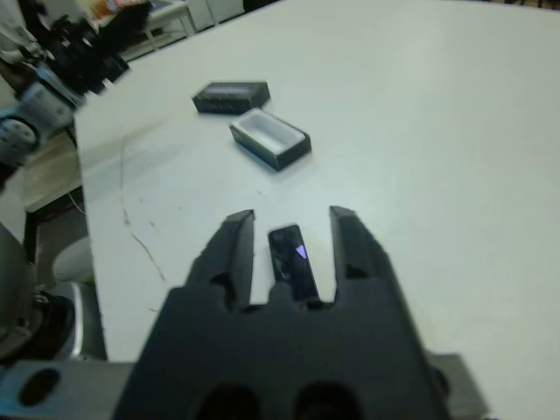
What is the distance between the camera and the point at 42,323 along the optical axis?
0.907 feet

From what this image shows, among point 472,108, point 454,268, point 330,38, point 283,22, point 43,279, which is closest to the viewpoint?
point 454,268

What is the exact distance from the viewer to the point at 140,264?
0.242 meters

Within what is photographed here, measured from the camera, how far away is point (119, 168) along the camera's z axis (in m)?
0.364

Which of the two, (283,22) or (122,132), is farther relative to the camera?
(283,22)

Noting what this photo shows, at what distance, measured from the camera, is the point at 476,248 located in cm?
18.7

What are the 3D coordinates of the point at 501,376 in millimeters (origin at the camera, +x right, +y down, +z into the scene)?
(117, 84, 139)

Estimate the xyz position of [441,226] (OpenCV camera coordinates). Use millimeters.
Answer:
(120, 1, 204)

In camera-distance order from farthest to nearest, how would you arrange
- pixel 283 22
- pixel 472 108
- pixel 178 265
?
pixel 283 22 > pixel 472 108 > pixel 178 265

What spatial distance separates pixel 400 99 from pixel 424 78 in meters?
0.062

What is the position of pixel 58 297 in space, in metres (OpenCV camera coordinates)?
(-0.292, 0.093, 0.323)

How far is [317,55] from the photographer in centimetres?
47.9

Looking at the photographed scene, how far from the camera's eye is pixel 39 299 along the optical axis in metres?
0.288

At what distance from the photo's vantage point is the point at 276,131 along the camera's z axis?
0.305 m

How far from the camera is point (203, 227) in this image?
0.256m

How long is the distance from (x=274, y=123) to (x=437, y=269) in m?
0.236

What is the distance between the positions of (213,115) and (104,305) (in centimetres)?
31.0

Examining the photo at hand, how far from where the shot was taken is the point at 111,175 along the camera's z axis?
356 millimetres

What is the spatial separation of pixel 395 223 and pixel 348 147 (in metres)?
0.116

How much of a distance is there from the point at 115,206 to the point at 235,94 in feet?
0.751

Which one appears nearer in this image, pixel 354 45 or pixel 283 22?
pixel 354 45

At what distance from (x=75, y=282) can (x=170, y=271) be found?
0.231m
